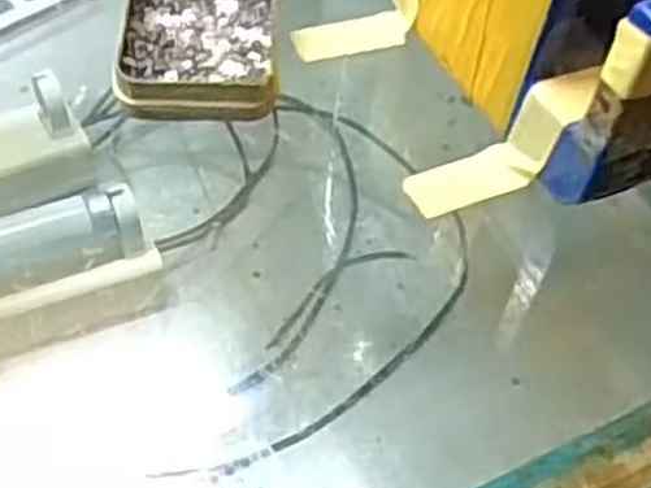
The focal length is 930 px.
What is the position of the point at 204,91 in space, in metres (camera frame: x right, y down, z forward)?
(-0.045, -0.056, 0.344)

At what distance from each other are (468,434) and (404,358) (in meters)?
0.05

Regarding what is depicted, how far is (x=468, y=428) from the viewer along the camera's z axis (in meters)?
0.47

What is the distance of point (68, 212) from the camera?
0.45m

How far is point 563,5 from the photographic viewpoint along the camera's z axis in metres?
0.31

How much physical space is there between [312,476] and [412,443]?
0.05 metres

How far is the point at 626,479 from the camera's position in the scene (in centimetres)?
27.4

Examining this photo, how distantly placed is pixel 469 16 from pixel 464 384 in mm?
205

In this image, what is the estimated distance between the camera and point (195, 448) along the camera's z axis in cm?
45.1

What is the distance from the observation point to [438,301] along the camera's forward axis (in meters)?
0.52

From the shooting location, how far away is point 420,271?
52.9 centimetres

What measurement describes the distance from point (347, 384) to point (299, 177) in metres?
0.15

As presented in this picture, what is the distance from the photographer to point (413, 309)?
0.51m

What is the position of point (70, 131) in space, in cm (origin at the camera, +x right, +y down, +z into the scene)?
(-14.8, -6.5, 53.0)

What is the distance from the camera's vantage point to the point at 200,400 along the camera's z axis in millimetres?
471

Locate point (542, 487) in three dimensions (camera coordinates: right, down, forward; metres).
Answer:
(0.061, 0.070, 0.271)
